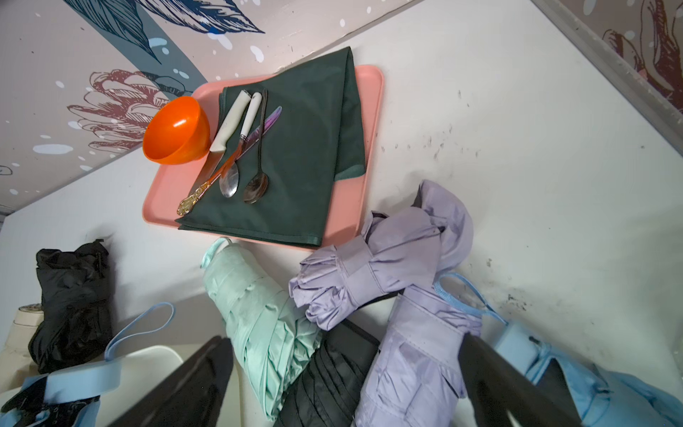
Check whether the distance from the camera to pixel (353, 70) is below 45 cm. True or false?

true

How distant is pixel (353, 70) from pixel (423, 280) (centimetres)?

29.5 cm

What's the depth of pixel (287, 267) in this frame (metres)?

0.302 m

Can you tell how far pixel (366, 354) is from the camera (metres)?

0.221 m

